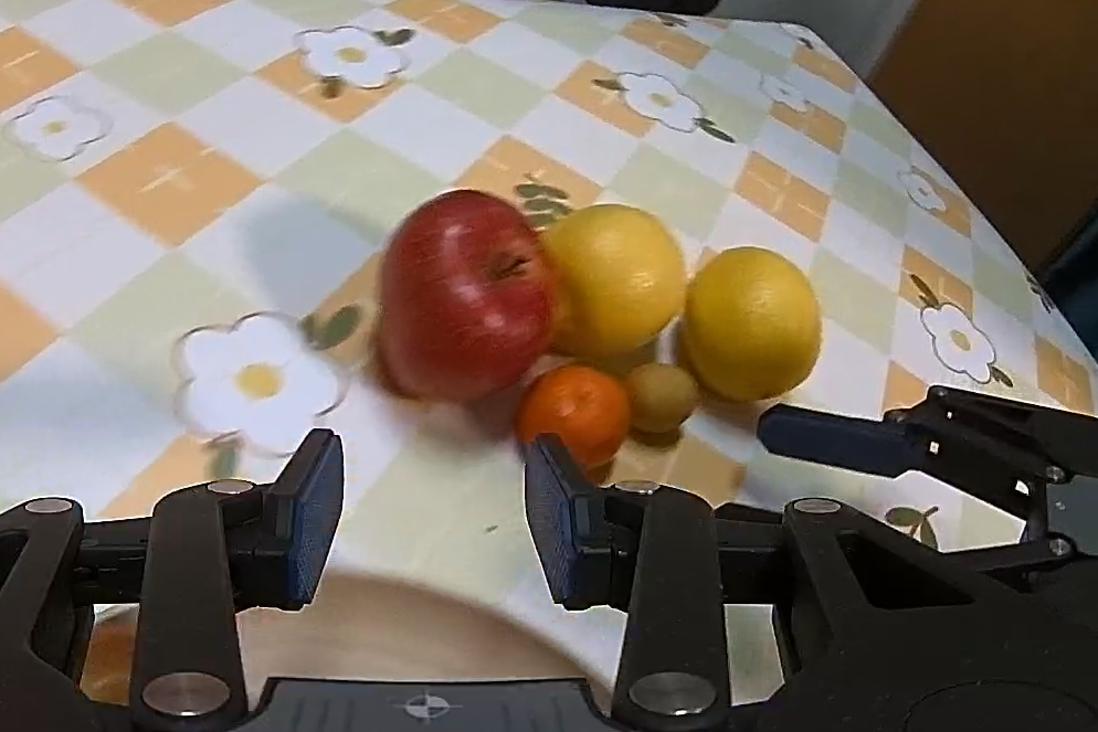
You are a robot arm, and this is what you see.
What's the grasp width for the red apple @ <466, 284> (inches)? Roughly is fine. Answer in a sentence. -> The red apple @ <466, 284> measures 2 inches across.
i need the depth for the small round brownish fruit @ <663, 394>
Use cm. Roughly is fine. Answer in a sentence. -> The small round brownish fruit @ <663, 394> lies at roughly 27 centimetres from the camera.
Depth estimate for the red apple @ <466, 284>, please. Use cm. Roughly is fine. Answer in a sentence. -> In this image, the depth of the red apple @ <466, 284> is roughly 24 centimetres.
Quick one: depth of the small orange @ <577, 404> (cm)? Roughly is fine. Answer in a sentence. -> The small orange @ <577, 404> lies at roughly 25 centimetres from the camera.
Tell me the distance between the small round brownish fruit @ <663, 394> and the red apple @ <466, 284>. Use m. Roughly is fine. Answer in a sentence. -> The Euclidean distance from the small round brownish fruit @ <663, 394> to the red apple @ <466, 284> measures 0.09 metres.
